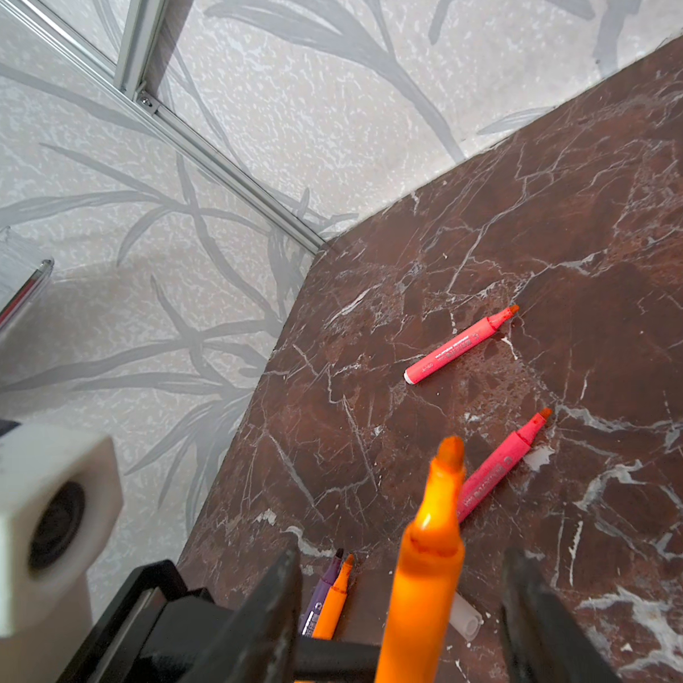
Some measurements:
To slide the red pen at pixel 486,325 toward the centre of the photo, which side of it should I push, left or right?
right

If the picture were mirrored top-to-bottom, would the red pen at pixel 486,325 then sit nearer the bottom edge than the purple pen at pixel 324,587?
yes

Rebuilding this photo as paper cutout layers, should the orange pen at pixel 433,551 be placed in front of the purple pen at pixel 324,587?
yes

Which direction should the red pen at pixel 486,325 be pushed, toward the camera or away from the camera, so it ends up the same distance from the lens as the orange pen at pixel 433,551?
toward the camera

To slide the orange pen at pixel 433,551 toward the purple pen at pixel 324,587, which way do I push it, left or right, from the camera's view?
left

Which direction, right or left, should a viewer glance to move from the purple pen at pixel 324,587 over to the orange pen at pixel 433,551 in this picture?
right

